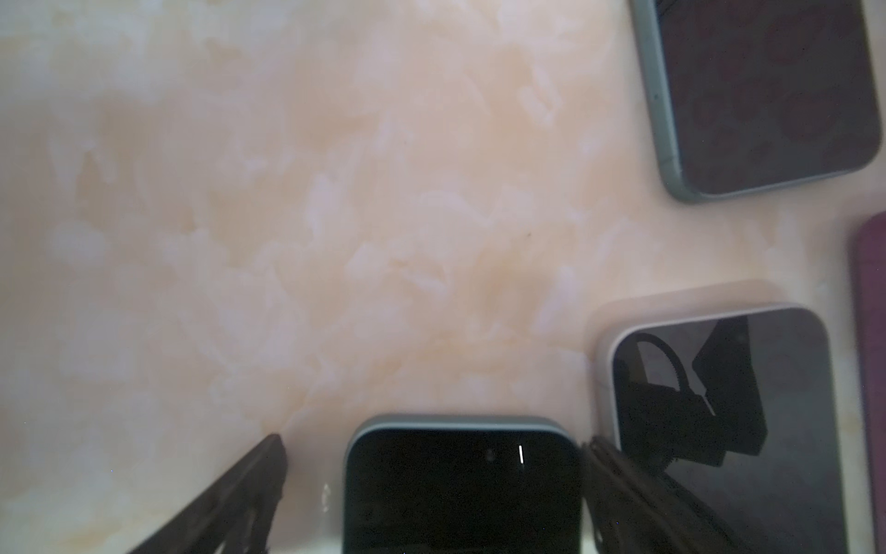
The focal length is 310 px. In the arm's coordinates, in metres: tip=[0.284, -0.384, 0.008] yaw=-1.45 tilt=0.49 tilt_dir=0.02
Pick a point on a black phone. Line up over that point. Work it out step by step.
Black phone: pixel (463, 489)
Where the gripper would land: (428, 456)
Offset right in the image ≈ 0.011 m
Offset up in the image ≈ -0.008 m
Image right, in the arm's axes = (cos(yaw), sin(yaw)) = (cos(-1.45), sin(-1.45)) = (0.121, -0.993)
Image up, in the arm's axes = (-sin(yaw), cos(yaw)) = (0.993, 0.121)
Move = offset right · image right + offset up · image up = 0.011 · (0.121, -0.993) + (-0.008) · (0.993, 0.121) = (-0.007, -0.012) m
Goal = tip + move = (0.284, -0.384) + (-0.007, -0.012) = (0.277, -0.396) m
Distance to move = √((-0.007)² + (-0.012)²) = 0.014 m
Lined up to begin with (within 0.02 m)? 0.014 < 0.02, so yes
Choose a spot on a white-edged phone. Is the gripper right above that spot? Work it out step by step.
White-edged phone: pixel (719, 407)
Where the gripper would land: (428, 456)
Offset right in the image ≈ 0.087 m
Offset up in the image ≈ 0.014 m
Image right, in the arm's axes = (cos(yaw), sin(yaw)) = (cos(-1.45), sin(-1.45)) = (0.121, -0.993)
Image up, in the arm's axes = (-sin(yaw), cos(yaw)) = (0.993, 0.121)
Move = offset right · image right + offset up · image up = 0.087 · (0.121, -0.993) + 0.014 · (0.993, 0.121) = (0.024, -0.085) m
Goal = tip + move = (0.284, -0.384) + (0.024, -0.085) = (0.308, -0.469) m
Distance to move = √(0.024² + (-0.085)²) = 0.088 m
Lined up (within 0.02 m)? 0.088 ≥ 0.02, so no
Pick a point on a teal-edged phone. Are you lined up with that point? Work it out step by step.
Teal-edged phone: pixel (767, 95)
Where the gripper would land: (428, 456)
Offset right in the image ≈ 0.104 m
Offset up in the image ≈ 0.102 m
Image right, in the arm's axes = (cos(yaw), sin(yaw)) = (cos(-1.45), sin(-1.45)) = (0.121, -0.993)
Image up, in the arm's axes = (-sin(yaw), cos(yaw)) = (0.993, 0.121)
Move = offset right · image right + offset up · image up = 0.104 · (0.121, -0.993) + 0.102 · (0.993, 0.121) = (0.114, -0.091) m
Goal = tip + move = (0.284, -0.384) + (0.114, -0.091) = (0.398, -0.475) m
Distance to move = √(0.114² + (-0.091)²) = 0.146 m
Lined up (within 0.02 m)? 0.146 ≥ 0.02, so no
